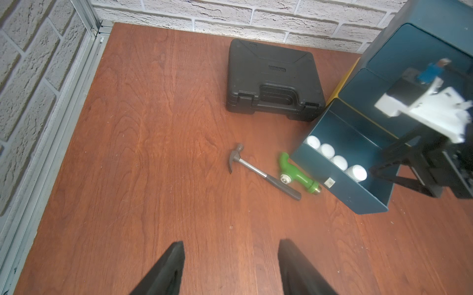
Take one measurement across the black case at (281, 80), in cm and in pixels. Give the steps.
Real span ≈ 22.2 cm
Edges: (228, 74), (320, 86)
Apparent span = √((320 - 228)² + (86 - 74)²) = 93 px
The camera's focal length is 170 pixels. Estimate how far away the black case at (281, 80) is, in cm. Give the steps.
Depth = focal length · real span / apparent span = 170 · 22.2 / 93 = 40.6 cm
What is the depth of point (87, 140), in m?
0.337
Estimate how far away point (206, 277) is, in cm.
27.3
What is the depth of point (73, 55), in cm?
43.0
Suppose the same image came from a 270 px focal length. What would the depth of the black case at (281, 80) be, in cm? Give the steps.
Depth = focal length · real span / apparent span = 270 · 22.2 / 93 = 64.5 cm
